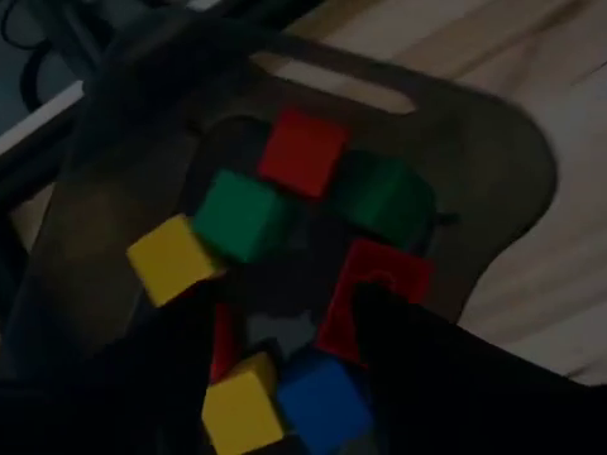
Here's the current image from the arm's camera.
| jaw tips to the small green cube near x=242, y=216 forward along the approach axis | 6.0 cm |
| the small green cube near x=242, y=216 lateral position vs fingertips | left by 1.3 cm |
